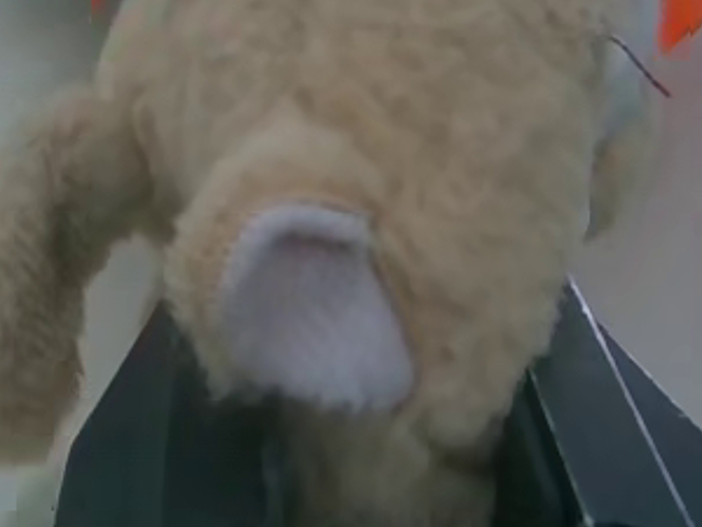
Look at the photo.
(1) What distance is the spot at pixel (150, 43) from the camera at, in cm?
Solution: The range from the camera to the spot at pixel (150, 43) is 8 centimetres.
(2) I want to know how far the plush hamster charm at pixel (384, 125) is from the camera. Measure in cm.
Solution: The distance from the camera to the plush hamster charm at pixel (384, 125) comes out to 7 centimetres.
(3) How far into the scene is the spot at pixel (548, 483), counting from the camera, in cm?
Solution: Measured from the camera, the spot at pixel (548, 483) is 6 centimetres away.
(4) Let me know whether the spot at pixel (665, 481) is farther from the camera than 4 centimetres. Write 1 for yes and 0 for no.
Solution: 1
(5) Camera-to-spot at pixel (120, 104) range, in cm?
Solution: Relative to the camera, the spot at pixel (120, 104) sits at a depth of 9 centimetres.
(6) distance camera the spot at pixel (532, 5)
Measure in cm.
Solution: The estimated depth of the spot at pixel (532, 5) from the camera is 8 centimetres.
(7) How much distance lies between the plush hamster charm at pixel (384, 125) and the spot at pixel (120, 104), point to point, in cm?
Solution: A straight line from the plush hamster charm at pixel (384, 125) to the spot at pixel (120, 104) would be 3 centimetres long.
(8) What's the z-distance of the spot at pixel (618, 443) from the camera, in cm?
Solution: Measured from the camera, the spot at pixel (618, 443) is 7 centimetres away.
